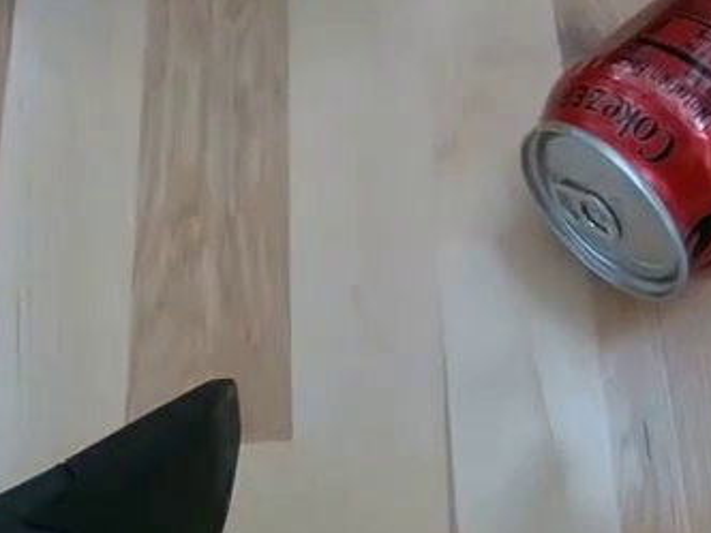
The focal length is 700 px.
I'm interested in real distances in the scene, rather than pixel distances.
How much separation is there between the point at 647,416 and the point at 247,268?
0.395 ft

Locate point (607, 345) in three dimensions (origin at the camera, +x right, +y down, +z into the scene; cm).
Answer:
(7.1, 2.2, 18.8)

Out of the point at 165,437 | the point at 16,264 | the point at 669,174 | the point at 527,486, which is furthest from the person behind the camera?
the point at 16,264

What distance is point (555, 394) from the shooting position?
18.5cm

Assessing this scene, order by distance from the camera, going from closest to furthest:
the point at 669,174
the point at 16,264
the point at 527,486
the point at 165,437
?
the point at 165,437 < the point at 669,174 < the point at 527,486 < the point at 16,264

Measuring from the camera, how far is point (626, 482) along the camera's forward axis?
176mm

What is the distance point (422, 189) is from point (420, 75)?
3.9cm

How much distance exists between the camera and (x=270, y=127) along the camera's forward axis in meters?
0.220

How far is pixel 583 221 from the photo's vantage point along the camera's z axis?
0.173 metres

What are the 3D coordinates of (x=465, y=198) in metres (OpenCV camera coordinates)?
(0.033, -0.020, 0.206)

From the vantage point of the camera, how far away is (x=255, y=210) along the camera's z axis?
0.212 meters

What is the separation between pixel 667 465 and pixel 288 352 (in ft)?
0.355

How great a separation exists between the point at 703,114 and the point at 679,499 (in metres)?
0.100

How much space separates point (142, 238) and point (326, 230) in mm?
54

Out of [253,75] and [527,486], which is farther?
[253,75]

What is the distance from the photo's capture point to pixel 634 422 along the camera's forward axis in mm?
181

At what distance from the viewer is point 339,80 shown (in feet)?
0.730

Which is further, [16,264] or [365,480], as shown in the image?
[16,264]

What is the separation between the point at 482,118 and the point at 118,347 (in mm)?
126

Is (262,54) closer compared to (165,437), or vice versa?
(165,437)

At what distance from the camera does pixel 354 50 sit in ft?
0.739

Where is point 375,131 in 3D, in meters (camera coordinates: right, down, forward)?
(0.007, -0.041, 0.216)

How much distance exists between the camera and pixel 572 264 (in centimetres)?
19.6
